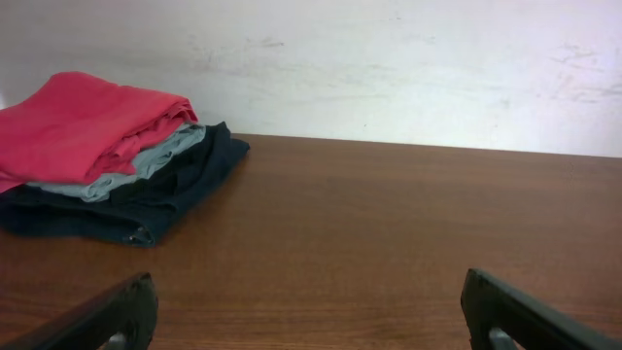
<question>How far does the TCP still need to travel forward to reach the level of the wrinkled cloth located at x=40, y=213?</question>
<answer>21.8 cm</answer>
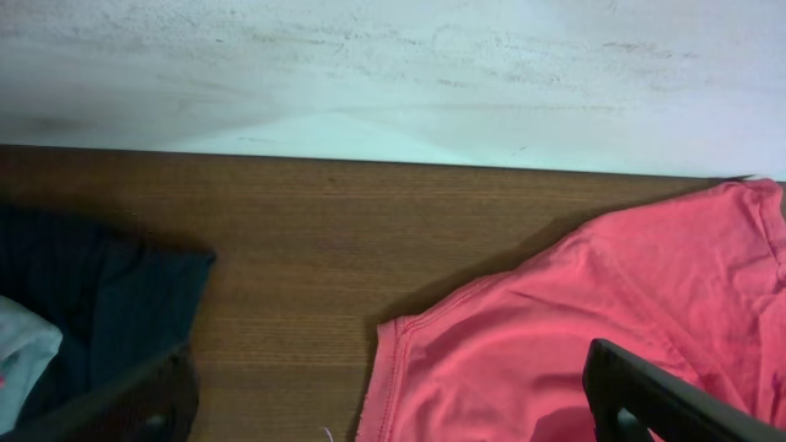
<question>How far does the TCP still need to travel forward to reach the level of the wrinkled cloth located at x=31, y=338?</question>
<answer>8.0 cm</answer>
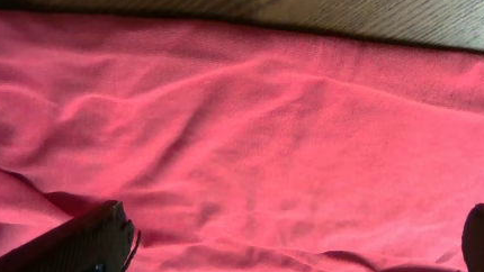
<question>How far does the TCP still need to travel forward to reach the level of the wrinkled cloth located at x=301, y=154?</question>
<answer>9.2 cm</answer>
